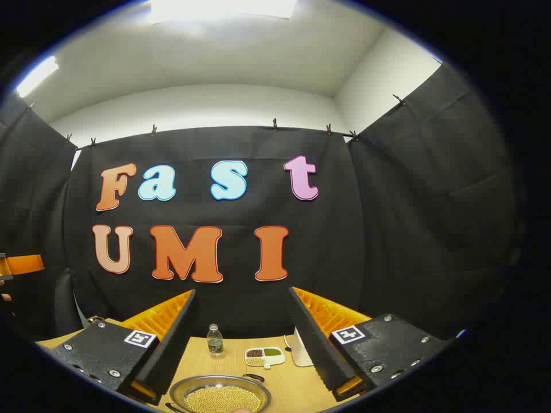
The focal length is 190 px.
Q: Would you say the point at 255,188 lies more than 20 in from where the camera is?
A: Yes
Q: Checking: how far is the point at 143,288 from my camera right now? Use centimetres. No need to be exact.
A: About 63 cm.
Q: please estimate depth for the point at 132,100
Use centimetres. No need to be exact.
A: Roughly 154 cm.
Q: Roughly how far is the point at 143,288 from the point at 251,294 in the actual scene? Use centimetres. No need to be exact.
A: Around 54 cm.
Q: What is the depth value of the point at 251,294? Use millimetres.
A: That's 752 mm.
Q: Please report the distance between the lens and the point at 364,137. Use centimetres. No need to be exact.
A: It's about 110 cm away.
